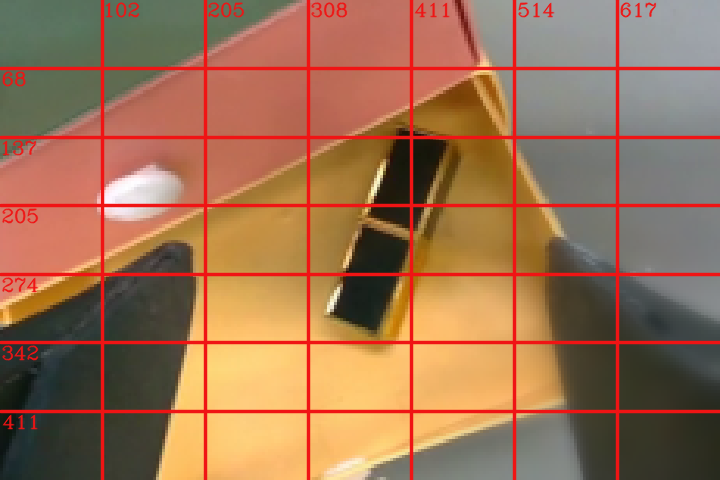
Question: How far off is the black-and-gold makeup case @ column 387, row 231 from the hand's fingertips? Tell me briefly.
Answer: Approximately 0.096 meters.

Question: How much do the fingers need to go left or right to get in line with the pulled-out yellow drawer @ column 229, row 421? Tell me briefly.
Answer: Something like 0.052 meters left.

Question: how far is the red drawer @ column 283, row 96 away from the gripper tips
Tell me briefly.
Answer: I estimate 0.043 meters.

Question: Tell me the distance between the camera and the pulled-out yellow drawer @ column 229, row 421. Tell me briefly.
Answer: Somewhere near 0.270 meters.

